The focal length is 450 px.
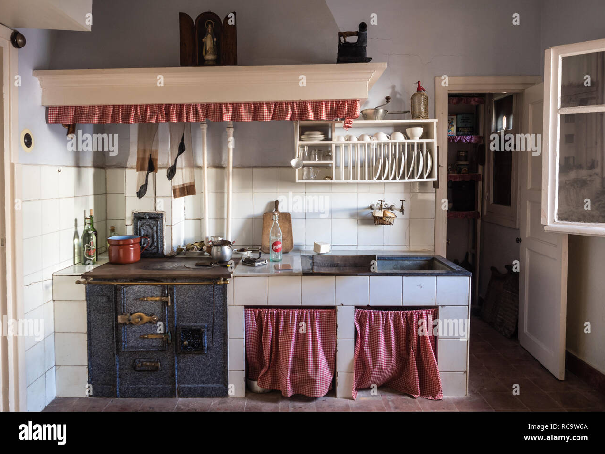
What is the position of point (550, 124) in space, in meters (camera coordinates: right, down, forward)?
(1.61, -0.66, 2.90)

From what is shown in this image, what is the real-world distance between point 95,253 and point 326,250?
1678mm

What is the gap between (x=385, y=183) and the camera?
11.9ft

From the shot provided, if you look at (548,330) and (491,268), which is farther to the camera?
(491,268)

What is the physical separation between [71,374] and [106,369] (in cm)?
24

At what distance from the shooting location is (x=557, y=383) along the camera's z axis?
10.1ft

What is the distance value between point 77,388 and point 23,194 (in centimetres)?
128

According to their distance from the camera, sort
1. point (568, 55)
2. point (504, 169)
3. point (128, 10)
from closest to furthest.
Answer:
1. point (568, 55)
2. point (128, 10)
3. point (504, 169)

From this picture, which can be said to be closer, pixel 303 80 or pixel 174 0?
pixel 303 80

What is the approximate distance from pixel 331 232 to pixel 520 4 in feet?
7.61

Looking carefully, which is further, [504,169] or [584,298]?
[504,169]

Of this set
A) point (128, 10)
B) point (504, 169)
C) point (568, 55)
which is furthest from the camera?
point (504, 169)

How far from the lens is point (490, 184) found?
4.56 meters

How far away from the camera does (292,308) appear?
2906 mm

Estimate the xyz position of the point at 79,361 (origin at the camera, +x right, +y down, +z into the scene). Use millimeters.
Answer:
(-1442, 867, 2903)

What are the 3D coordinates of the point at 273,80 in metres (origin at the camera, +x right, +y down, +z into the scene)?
(-0.19, -0.96, 2.94)

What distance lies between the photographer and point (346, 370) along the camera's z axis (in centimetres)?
288

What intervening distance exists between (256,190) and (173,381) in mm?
1548

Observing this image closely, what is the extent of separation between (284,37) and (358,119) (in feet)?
2.79

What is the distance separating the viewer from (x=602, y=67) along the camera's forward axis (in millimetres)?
2892

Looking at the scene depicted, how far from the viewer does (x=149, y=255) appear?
3.37 m

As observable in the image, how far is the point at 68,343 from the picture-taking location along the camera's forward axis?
2903 millimetres

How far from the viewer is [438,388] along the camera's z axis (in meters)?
2.84
